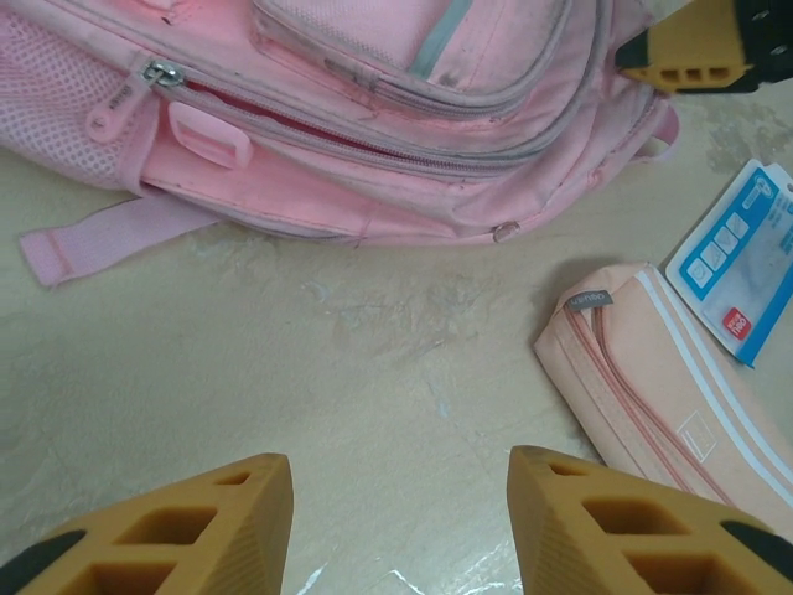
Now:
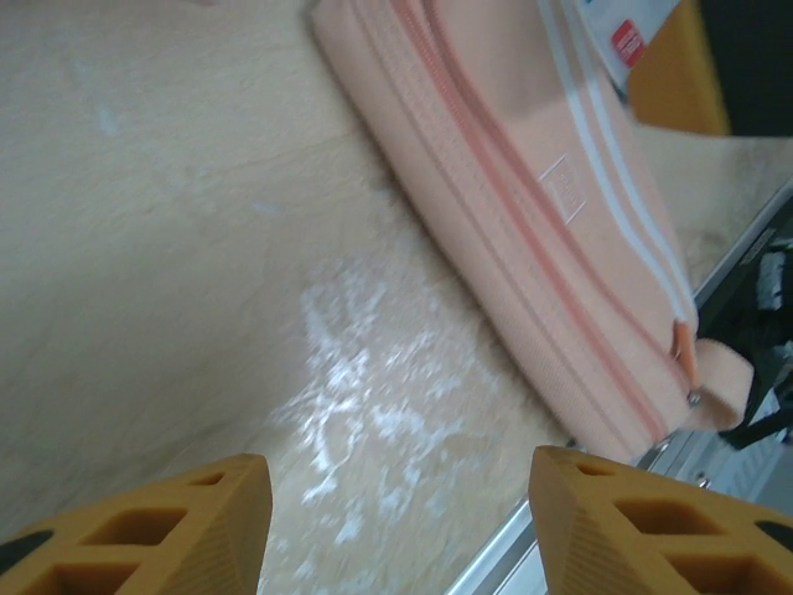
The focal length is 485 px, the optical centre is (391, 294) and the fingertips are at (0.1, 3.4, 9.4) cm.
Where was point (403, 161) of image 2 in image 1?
[588, 424]
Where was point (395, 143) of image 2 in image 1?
[584, 413]
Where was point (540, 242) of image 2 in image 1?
[683, 477]
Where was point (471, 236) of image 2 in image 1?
[634, 471]
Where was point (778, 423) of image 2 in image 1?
out of view
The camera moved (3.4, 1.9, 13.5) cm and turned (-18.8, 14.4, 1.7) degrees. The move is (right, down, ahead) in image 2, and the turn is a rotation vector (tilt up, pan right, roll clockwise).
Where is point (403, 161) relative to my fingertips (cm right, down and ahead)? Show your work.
In image 1: (588, 424)
Lens distortion: small
With the camera's turn undone = (588, 424) rotated by (18.8, -14.4, -1.7) degrees = (453, 254)
Shift in y = 254 - 161 = 93 px
Pixels from centre = 254 - 294 = -40 px
Depth = (focal length × move down - pixels from centre × move ahead) / shift = (485 × 1.9 - (-40) × 13.5) / 93 = (921.5 - (-540)) / 93 = 1461.5 / 93 = 15.7 cm
Right of the camera = (x - centre x) × depth / focal length = (403 - 391) × 15.7 / 485 = 0.4 cm
Down from the camera = (y - centre y) × depth / focal length = (161 - 294) × 15.7 / 485 = -4.3 cm
Offset = (right, down, depth) - fingertips = (0.4, -4.3, 15.7) - (0.1, 3.4, 9.4) = (0.3, -7.7, 6.3) cm
Between the fingers? no
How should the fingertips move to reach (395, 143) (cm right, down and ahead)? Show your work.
In image 1: (584, 413)
Lens distortion: small
With the camera's turn undone = (584, 413) rotated by (18.8, -14.4, -1.7) degrees = (450, 245)
Shift in y = 245 - 143 = 102 px
Pixels from centre = 245 - 294 = -49 px
Depth = (focal length × move down - pixels from centre × move ahead) / shift = (485 × 1.9 - (-49) × 13.5) / 102 = (921.5 - (-661.5)) / 102 = 1583 / 102 = 15.5 cm
Right of the camera = (x - centre x) × depth / focal length = (395 - 391) × 15.5 / 485 = 0.1 cm
Down from the camera = (y - centre y) × depth / focal length = (143 - 294) × 15.5 / 485 = -4.8 cm
Offset = (right, down, depth) - fingertips = (0.1, -4.8, 15.5) - (0.1, 3.4, 9.4) = (0.0, -8.2, 6.1) cm
Between the fingers? no
